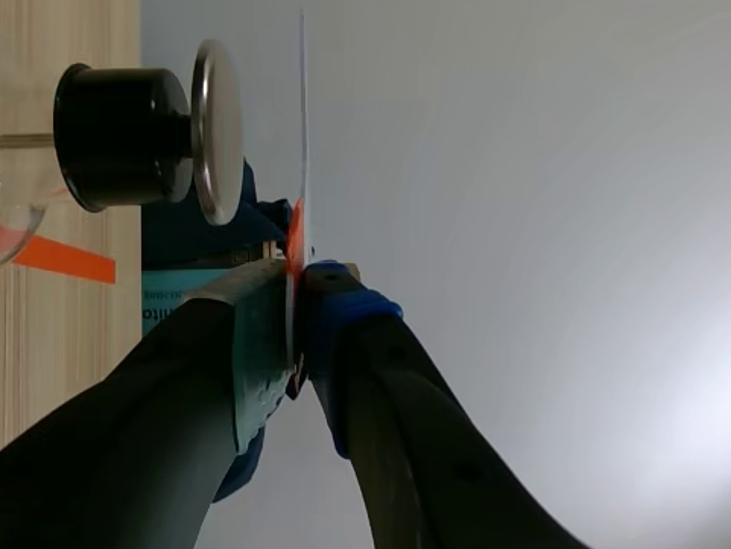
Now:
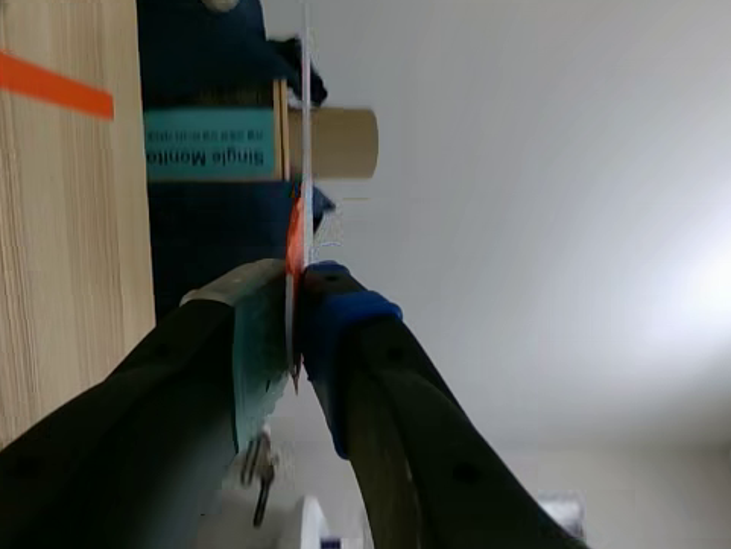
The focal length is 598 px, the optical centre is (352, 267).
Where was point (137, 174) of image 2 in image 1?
[133, 326]
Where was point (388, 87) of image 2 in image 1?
[371, 238]
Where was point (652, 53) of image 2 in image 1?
[614, 204]
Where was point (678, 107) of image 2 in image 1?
[645, 250]
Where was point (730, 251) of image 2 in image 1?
[715, 386]
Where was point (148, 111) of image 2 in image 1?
[146, 271]
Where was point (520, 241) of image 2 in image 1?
[508, 381]
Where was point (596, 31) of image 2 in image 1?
[560, 185]
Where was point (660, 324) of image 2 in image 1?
[657, 463]
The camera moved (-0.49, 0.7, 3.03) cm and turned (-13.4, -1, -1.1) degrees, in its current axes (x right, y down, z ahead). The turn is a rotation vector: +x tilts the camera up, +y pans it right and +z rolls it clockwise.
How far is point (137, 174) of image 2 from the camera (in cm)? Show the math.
Match in image 1: (133, 326)
Lens distortion: small
Without the rotation = (133, 326) rotated by (13.4, 1, 1.1) degrees = (144, 181)
Parallax in x = 144 - 137 = 7 px, too small to triangulate
Estimated depth ≈ 47.6 cm
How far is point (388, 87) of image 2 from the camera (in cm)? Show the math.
Match in image 1: (371, 238)
Lens distortion: small
Without the rotation = (371, 238) rotated by (13.4, 1, 1.1) degrees = (384, 94)
Parallax in y = 94 - 87 = 7 px, too small to triangulate
Estimated depth ≈ 118.6 cm
